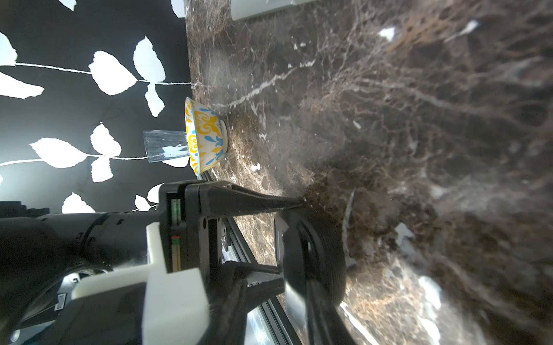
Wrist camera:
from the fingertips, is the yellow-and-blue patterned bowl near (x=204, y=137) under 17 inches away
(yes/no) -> Yes.
